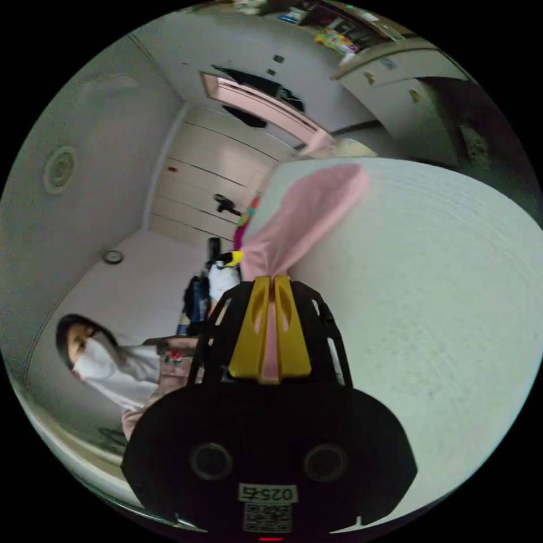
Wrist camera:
Query: What's the depth of point (265, 147) in this frame?
A) 5.0 feet B) 15.6 feet C) 2.8 feet D) 8.9 feet
Result: D
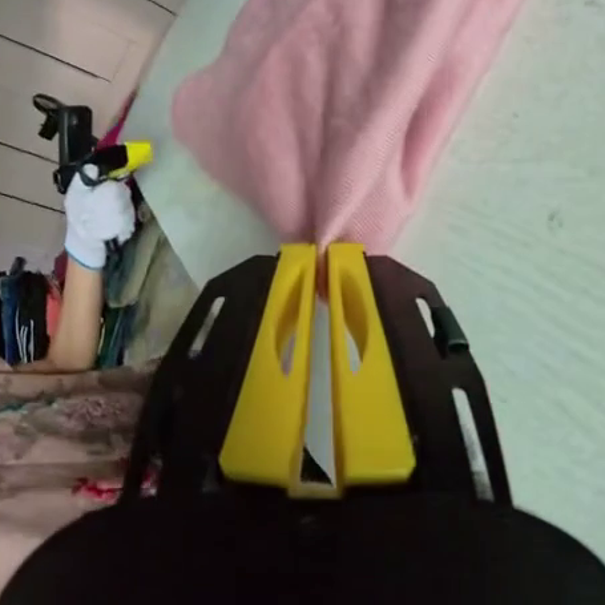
Query: What's the depth of point (61, 27) in this frame?
A) 7.5 feet B) 13.7 feet C) 24.8 feet
Result: A
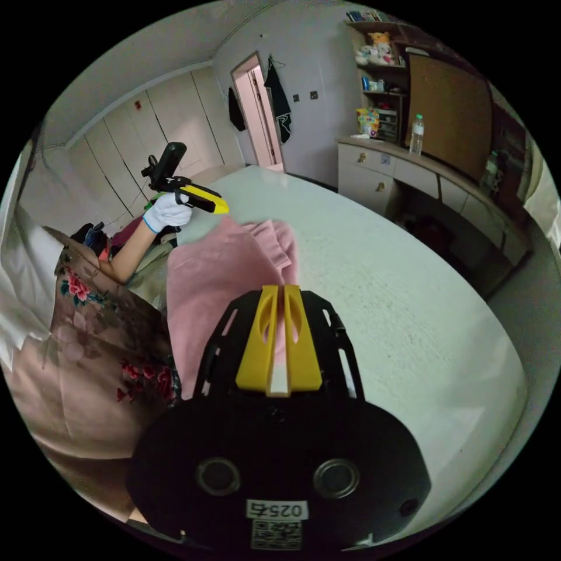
Query: What's the depth of point (396, 252) in this frame?
A) 1.0 feet B) 0.3 feet C) 0.6 feet
Result: A
